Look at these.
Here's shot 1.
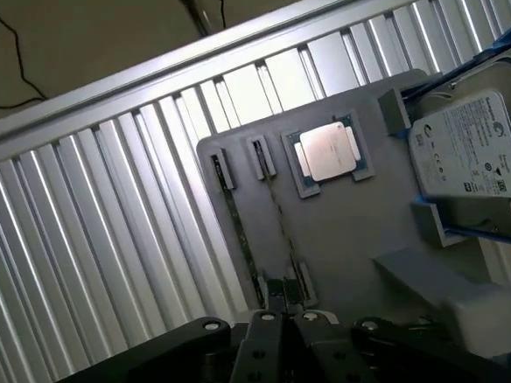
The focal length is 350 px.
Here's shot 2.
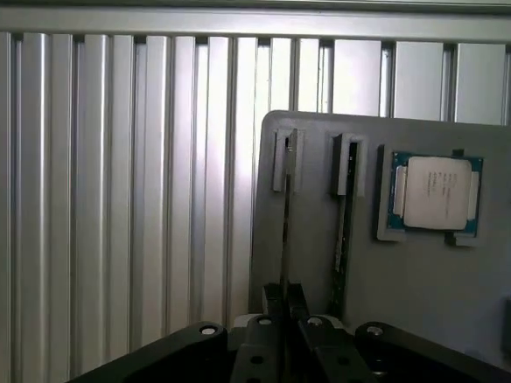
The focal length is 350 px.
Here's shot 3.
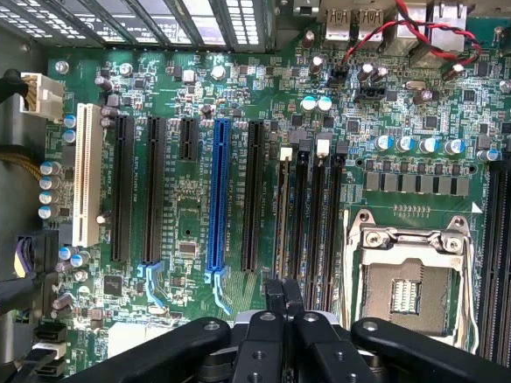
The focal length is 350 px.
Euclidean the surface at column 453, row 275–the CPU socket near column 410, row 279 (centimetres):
2.6
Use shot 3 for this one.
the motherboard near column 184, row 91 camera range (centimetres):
21.3
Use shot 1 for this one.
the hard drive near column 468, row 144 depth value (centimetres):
20.7
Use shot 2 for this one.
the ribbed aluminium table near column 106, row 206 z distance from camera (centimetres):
22.5
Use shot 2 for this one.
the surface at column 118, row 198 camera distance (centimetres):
22.4
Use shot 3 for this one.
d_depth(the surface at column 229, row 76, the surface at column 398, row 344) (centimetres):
11.8
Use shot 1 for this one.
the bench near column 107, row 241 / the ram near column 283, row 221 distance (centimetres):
16.0
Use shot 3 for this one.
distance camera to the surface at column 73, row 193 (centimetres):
21.7
